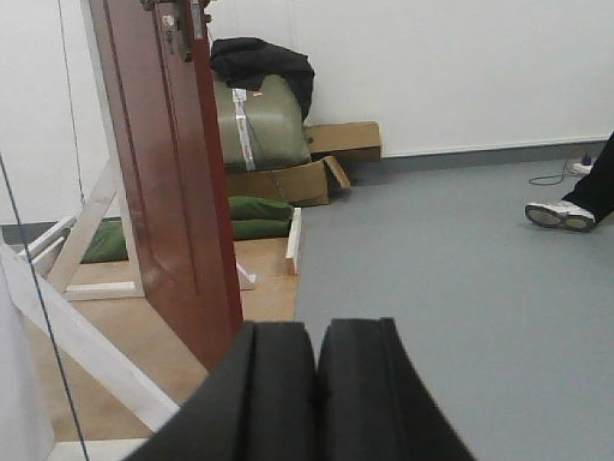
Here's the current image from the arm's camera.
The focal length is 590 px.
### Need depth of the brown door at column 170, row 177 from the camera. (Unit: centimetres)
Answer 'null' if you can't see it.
The camera is 164 centimetres from the brown door at column 170, row 177.

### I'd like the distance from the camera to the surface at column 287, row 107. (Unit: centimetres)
318 centimetres or so.

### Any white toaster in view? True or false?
false

